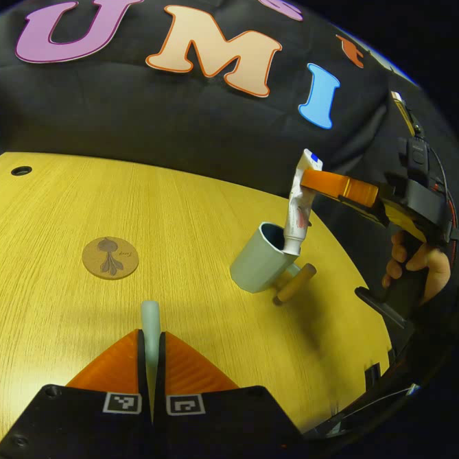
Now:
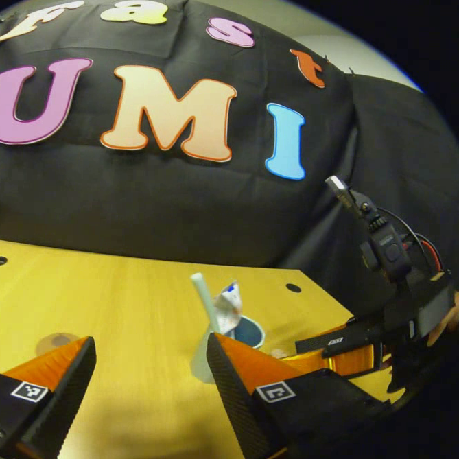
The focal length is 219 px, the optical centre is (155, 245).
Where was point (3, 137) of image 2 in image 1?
[34, 58]
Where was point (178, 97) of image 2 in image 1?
[227, 38]
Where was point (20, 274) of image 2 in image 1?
[48, 182]
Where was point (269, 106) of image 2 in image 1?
[309, 65]
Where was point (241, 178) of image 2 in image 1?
[275, 113]
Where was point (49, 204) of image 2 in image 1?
[81, 115]
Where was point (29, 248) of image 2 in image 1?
[52, 156]
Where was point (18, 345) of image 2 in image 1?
[63, 253]
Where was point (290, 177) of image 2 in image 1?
[319, 125]
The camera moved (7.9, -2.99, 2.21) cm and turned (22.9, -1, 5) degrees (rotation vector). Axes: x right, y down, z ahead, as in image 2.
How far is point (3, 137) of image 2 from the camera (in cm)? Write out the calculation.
Same point in image 1: (34, 58)
Lens distortion: too large to triangulate
Estimated depth ~ 40.4 cm
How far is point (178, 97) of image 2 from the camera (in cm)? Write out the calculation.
Same point in image 1: (227, 38)
Lens distortion: too large to triangulate
Estimated depth ~ 44.1 cm
